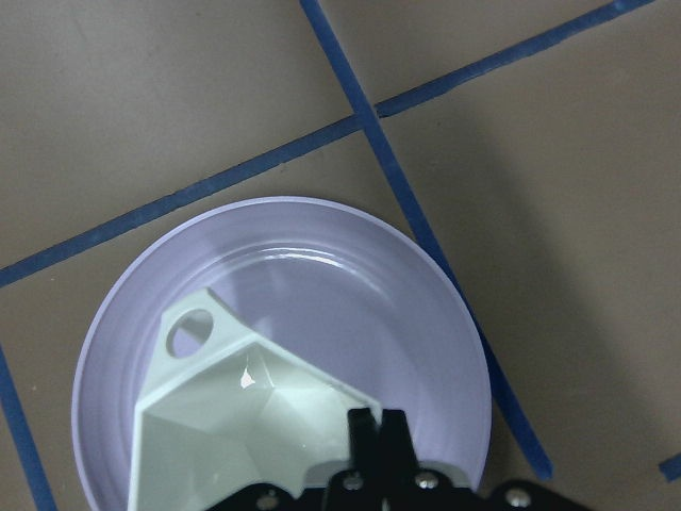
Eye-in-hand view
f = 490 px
When the spot at (203, 299) and the spot at (243, 103) are compared by distance to the camera, the closer is the spot at (203, 299).
The spot at (203, 299) and the spot at (417, 152) sit about 14.2 centimetres from each other.
The depth of the spot at (361, 349) is 25.6 centimetres.
The distance between the lens and the spot at (510, 45) is 28.5 centimetres.
The camera's distance to the spot at (38, 273) comes out to 26.9 centimetres.
